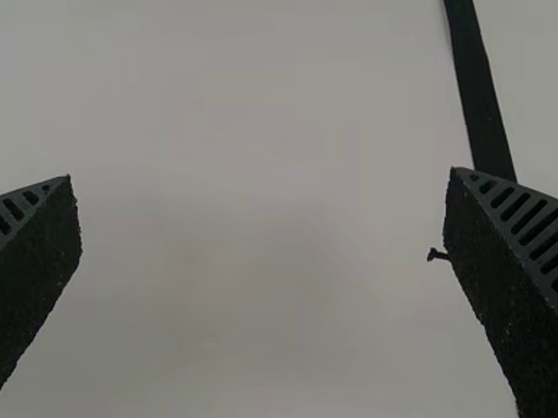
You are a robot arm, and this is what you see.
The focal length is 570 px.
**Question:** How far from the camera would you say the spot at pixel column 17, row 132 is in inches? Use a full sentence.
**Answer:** From the lens, the spot at pixel column 17, row 132 is about 15 inches away.

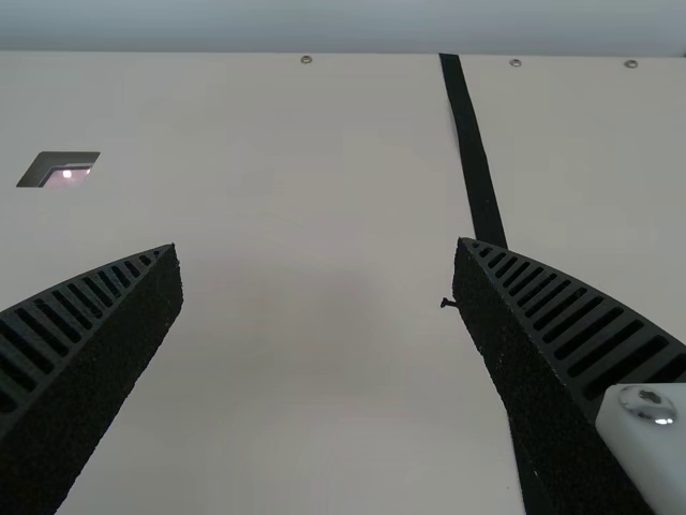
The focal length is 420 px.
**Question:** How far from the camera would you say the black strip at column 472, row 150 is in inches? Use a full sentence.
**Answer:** From the lens, the black strip at column 472, row 150 is about 16 inches away.

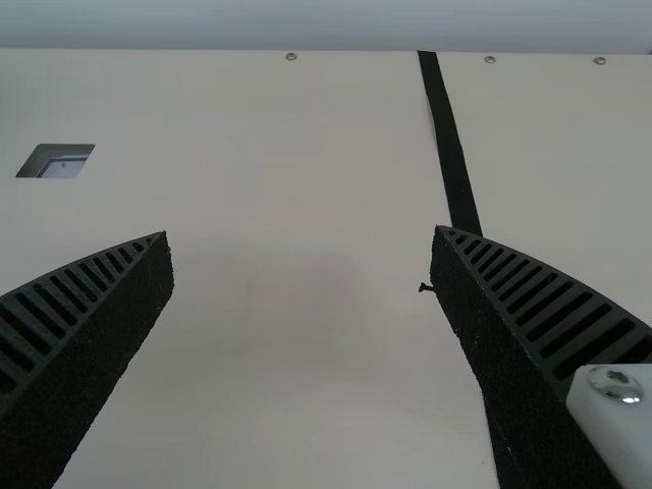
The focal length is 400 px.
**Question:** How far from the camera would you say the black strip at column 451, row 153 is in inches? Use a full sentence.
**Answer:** From the lens, the black strip at column 451, row 153 is about 16 inches away.

